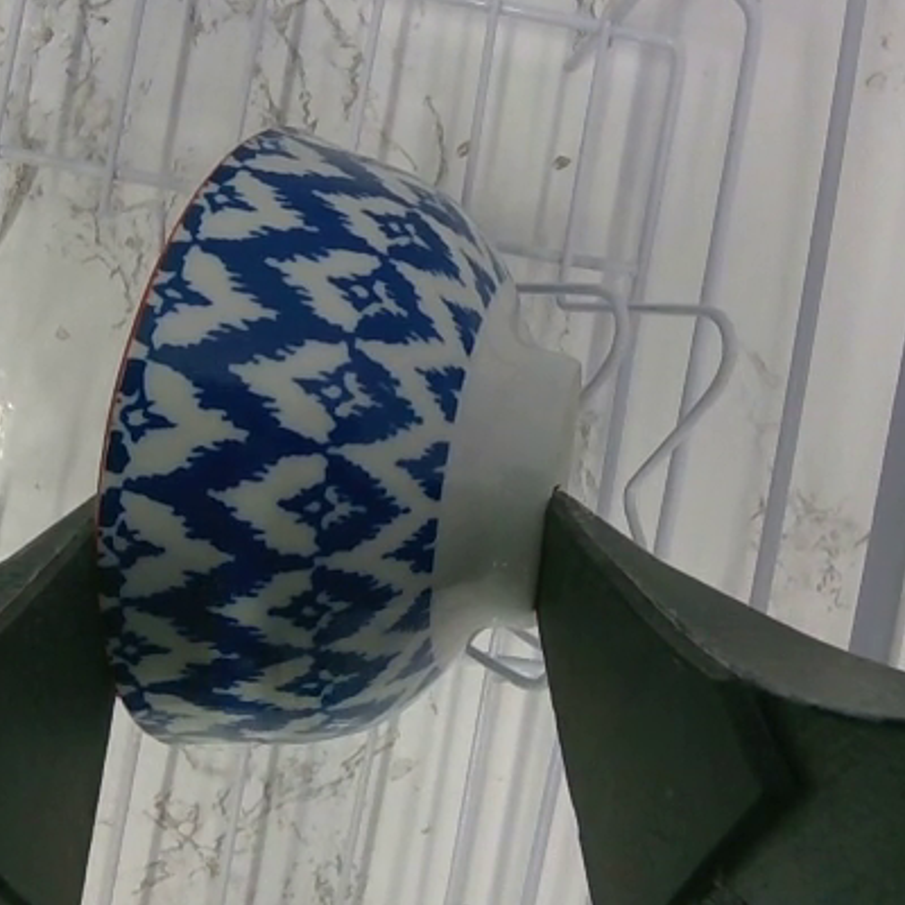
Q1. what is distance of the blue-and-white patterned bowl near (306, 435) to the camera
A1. 11.0 cm

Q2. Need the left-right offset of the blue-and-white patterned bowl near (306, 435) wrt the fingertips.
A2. 0.3 cm left

